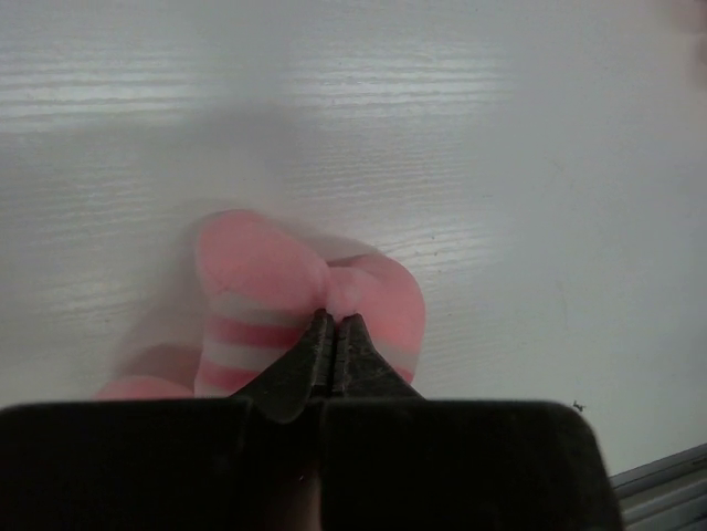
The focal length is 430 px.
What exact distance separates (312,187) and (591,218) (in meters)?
0.156

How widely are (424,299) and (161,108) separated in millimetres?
138

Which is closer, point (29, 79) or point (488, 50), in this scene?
point (29, 79)

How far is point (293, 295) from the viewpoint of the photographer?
0.154 m

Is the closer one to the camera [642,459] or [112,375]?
[112,375]

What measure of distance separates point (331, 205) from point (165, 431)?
0.155 m

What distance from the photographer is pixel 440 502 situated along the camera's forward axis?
30mm

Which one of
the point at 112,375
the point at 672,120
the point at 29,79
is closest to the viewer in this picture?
the point at 29,79

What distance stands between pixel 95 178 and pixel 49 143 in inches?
0.67

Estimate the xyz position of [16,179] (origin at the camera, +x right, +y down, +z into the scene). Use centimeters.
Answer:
(-11.4, -3.1, 14.3)

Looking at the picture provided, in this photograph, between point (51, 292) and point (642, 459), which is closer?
point (51, 292)

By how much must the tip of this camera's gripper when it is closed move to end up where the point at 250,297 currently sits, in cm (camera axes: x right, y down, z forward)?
(-3.2, -0.7, 0.6)

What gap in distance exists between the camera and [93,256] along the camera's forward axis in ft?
0.515

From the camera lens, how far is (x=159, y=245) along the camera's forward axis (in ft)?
0.538

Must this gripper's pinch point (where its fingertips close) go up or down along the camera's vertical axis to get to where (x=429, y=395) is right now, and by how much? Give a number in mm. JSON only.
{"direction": "down", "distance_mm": 49}

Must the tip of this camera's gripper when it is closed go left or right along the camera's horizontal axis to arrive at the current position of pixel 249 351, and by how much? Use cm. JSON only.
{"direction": "left", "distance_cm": 3.2}

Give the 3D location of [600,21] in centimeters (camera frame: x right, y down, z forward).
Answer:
(11.5, -11.7, 20.1)

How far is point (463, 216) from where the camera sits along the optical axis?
0.674ft

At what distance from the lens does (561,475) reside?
0.031 meters

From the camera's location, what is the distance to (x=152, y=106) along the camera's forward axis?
15.0 cm

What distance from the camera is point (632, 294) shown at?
0.261 metres

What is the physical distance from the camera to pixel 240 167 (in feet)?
0.544

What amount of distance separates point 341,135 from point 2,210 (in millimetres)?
123

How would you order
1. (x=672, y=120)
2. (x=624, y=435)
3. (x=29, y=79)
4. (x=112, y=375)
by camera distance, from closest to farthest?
(x=29, y=79), (x=112, y=375), (x=672, y=120), (x=624, y=435)

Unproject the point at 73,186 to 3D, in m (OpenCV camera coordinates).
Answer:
(-0.099, -0.030, 0.149)

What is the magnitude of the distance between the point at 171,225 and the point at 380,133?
9.1 centimetres

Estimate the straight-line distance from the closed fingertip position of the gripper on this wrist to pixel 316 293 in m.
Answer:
0.013
